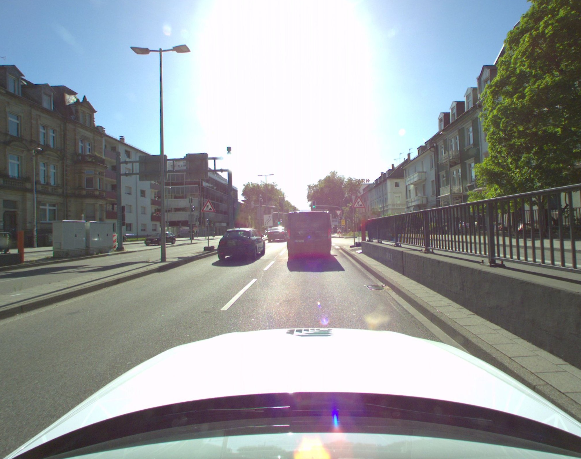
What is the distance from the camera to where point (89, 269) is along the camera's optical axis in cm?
1196

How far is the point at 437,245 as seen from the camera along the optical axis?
237 inches

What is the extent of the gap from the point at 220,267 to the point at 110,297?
4539 millimetres

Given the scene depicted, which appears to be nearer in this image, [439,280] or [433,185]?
[439,280]

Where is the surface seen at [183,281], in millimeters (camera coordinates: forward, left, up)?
(8028, 2925, -1416)

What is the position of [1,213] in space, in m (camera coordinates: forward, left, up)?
(26.12, 25.16, 1.46)

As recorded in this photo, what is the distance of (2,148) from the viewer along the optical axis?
1049 inches

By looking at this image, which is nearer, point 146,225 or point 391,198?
point 146,225

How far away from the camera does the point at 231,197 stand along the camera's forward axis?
21.3 metres

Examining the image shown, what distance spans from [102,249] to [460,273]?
22.4m

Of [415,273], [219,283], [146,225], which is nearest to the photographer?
[415,273]

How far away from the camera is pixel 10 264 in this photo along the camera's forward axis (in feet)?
46.4

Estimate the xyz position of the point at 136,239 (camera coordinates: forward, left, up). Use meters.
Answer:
(41.28, 21.69, -1.33)

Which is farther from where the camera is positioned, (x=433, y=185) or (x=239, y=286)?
(x=433, y=185)

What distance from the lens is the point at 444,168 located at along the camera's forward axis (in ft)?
110

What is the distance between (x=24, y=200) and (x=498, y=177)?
1559 inches

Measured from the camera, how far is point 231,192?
69.9 ft

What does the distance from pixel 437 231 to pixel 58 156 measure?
3954cm

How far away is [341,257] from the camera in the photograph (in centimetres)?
1304

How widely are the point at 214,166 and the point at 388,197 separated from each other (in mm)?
47079

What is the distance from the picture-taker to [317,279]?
311 inches

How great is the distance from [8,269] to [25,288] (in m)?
7.94

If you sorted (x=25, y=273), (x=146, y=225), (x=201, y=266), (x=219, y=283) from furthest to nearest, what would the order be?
(x=146, y=225)
(x=25, y=273)
(x=201, y=266)
(x=219, y=283)
